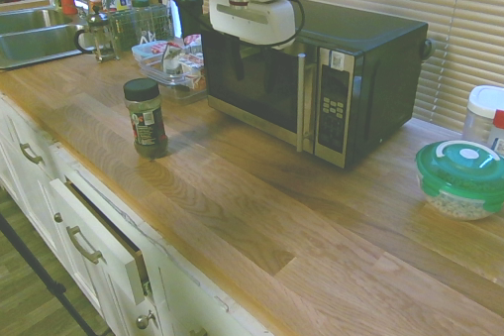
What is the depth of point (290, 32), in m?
0.646
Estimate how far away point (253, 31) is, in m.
0.679
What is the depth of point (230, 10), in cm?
70.9
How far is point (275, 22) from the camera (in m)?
0.624
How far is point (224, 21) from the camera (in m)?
0.731
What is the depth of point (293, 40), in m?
0.656
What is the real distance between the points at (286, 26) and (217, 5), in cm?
17.1
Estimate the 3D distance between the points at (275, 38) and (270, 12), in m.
0.043
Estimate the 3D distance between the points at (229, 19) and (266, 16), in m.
0.104
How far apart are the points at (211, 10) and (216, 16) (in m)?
0.016
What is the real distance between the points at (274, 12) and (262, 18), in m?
0.041
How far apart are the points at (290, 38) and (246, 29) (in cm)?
9.2
